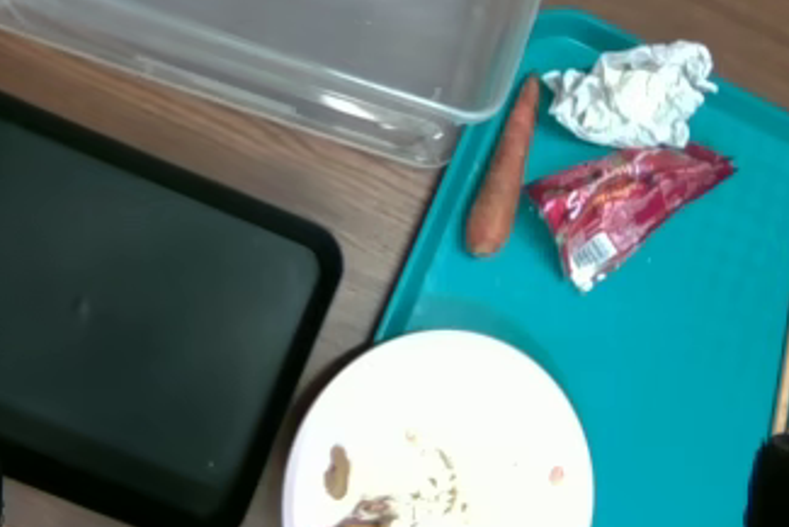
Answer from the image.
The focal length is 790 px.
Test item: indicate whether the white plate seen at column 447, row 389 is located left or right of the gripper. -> right
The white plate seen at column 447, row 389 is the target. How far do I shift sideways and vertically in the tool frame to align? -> 4.3 cm to the right, 24.9 cm down
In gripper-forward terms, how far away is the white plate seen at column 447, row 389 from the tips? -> approx. 30.5 cm
